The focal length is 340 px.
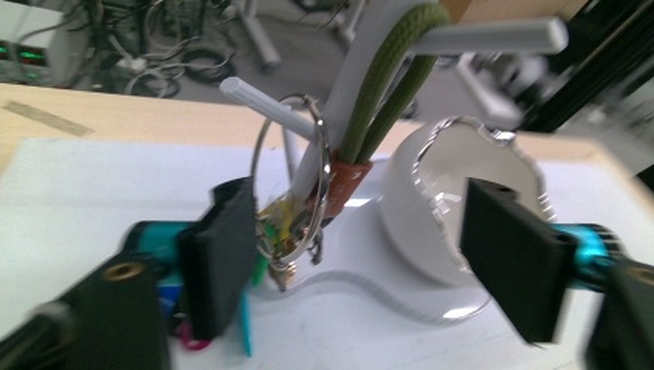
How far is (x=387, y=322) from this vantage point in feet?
0.845

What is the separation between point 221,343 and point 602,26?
3.042 m

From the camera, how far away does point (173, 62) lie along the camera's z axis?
4.320 feet

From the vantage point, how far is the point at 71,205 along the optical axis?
0.753 ft

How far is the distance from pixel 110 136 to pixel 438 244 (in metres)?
0.288

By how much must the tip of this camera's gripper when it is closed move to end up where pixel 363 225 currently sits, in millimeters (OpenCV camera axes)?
(21, 28, 177)

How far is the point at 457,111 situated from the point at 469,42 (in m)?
1.954

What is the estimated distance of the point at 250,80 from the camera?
142.3cm

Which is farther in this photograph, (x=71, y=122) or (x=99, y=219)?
(x=71, y=122)

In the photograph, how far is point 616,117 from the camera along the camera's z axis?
261.0cm

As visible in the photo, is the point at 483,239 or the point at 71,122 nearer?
the point at 483,239

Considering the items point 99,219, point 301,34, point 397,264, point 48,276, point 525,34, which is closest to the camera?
point 525,34

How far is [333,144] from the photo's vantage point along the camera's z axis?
14.5 cm

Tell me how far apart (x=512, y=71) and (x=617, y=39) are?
0.976m

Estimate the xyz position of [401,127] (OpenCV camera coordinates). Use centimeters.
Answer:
(10.4, -8.1, 46.9)

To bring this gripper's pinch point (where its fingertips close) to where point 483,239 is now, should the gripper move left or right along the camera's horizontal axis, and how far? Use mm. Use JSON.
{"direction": "right", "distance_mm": 34}

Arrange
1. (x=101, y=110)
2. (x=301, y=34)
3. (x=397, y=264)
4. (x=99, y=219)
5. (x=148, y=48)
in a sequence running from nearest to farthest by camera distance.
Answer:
(x=99, y=219), (x=397, y=264), (x=101, y=110), (x=148, y=48), (x=301, y=34)

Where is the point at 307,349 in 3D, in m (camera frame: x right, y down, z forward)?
(-0.013, 0.111, 0.226)

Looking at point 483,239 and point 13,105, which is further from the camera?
point 13,105

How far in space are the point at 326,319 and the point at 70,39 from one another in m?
1.380

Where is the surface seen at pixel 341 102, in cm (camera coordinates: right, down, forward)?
(0.6, -3.3, 13.4)

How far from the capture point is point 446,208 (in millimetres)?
317

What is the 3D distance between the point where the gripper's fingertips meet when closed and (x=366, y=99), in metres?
0.041

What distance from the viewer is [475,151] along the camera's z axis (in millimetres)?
284

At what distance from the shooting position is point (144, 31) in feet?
4.120

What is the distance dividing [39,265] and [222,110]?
21.8 centimetres

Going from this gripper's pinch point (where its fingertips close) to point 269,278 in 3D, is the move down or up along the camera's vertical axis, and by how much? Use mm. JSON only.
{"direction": "down", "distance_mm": 59}
